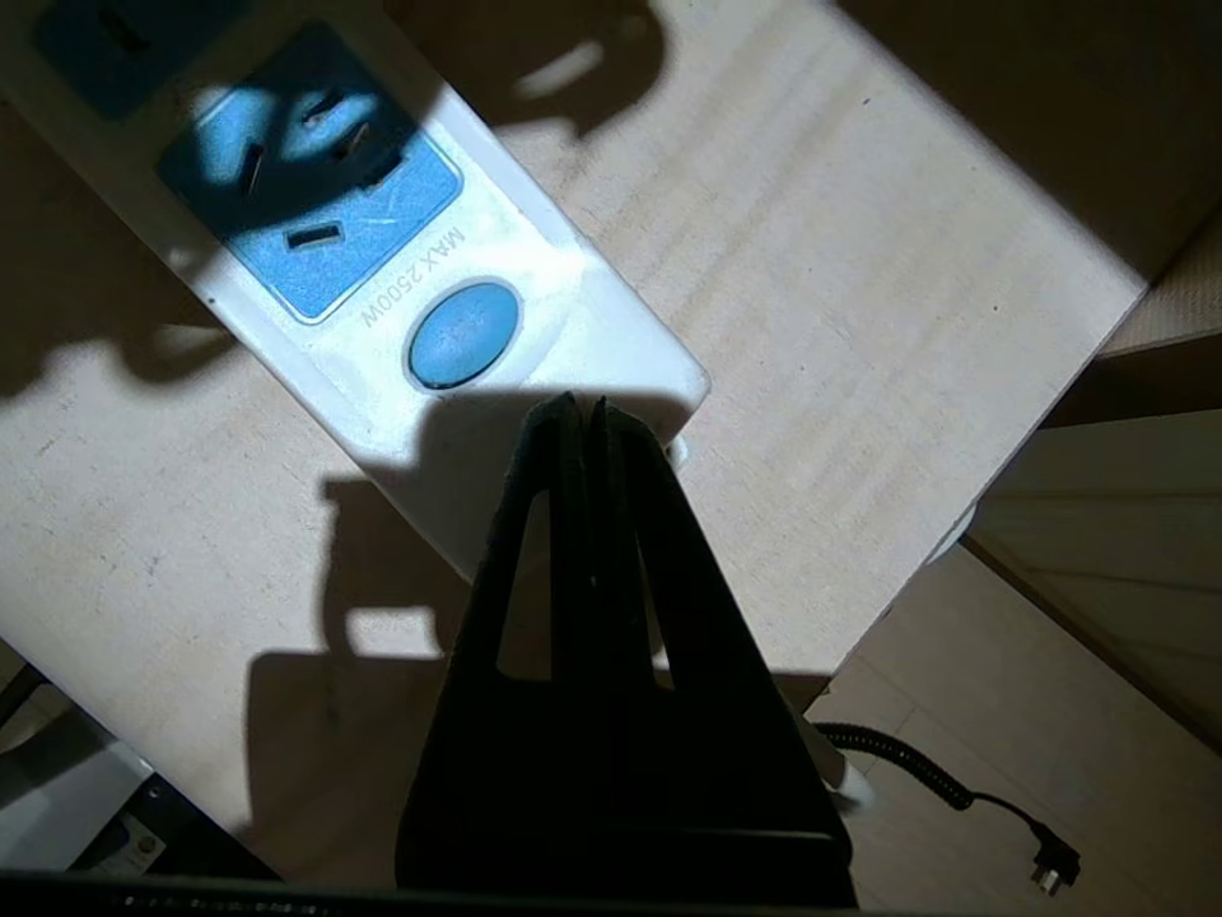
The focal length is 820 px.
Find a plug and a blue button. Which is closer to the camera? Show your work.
Plug: pixel (1055, 856), depth ≈ 96.2 cm
Blue button: pixel (462, 334), depth ≈ 14.0 cm
Comparison: 14.0 < 96.2
Closer to the camera: blue button
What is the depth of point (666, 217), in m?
0.177
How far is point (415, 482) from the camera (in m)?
0.141
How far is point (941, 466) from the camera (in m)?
0.177
